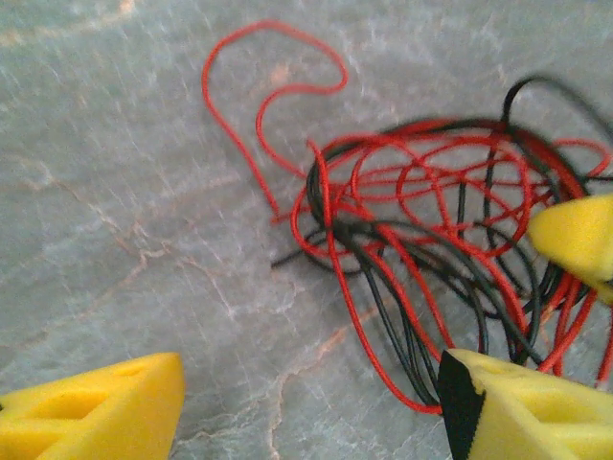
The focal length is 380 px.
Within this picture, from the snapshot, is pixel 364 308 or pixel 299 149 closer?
pixel 364 308

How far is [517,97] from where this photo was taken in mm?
310

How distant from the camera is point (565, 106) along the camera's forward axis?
12.59 inches

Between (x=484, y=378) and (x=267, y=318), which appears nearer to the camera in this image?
(x=484, y=378)

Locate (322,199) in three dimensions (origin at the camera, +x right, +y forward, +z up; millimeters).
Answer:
(10, 192, 16)

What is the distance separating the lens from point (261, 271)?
205mm

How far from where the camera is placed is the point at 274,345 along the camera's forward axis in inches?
7.55

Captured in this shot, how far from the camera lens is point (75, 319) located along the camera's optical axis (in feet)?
0.58

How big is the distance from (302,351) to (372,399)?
0.04 meters

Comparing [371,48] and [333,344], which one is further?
[371,48]

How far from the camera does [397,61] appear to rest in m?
0.29

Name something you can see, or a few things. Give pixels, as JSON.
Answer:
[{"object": "cables", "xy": [421, 212]}]

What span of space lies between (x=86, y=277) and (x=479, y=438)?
0.18 metres

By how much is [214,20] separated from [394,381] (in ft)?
0.87

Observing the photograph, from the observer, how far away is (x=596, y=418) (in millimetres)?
61

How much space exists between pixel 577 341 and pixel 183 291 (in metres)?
0.24

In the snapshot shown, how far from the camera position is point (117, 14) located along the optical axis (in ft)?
0.82

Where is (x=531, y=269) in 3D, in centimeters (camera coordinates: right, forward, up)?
(10.0, 16.3, -1.7)
